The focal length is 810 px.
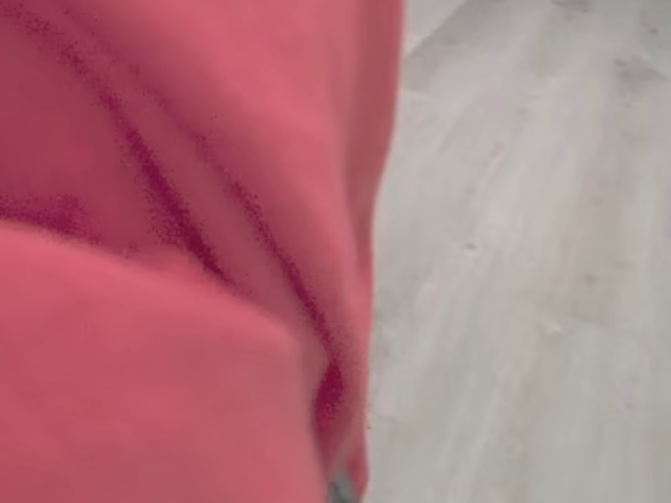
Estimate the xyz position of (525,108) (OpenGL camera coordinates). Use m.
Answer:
(0.385, 0.292, -1.748)

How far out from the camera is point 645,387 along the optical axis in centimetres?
102.9

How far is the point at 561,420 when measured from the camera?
0.952 metres

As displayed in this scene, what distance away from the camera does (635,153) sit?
1.643 meters

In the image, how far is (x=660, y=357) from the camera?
109.0 centimetres

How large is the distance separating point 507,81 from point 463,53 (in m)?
0.164

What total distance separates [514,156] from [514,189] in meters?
0.139

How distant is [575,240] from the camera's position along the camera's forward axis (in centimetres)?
131.0

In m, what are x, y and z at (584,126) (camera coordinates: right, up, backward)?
(0.489, 0.247, -1.705)

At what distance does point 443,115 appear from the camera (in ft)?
5.380

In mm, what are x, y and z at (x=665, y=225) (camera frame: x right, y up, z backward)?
(525, 42, -1404)

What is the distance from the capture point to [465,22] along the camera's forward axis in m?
2.208

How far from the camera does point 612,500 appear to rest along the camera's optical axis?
86.5 cm

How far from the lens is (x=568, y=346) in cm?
107.1

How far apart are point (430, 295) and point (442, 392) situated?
7.37 inches
